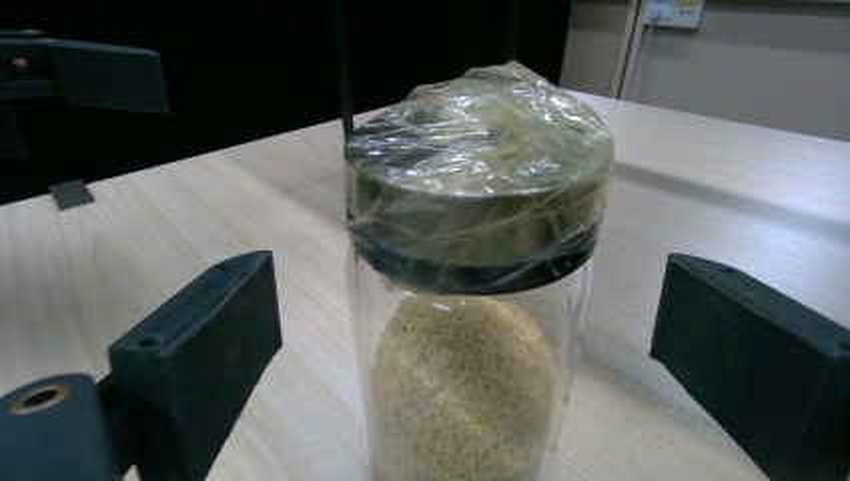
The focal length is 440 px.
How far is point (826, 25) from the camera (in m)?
1.17
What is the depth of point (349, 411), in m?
0.16
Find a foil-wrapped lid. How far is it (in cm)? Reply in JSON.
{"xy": [480, 163], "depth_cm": 7.4}
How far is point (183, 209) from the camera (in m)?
0.29
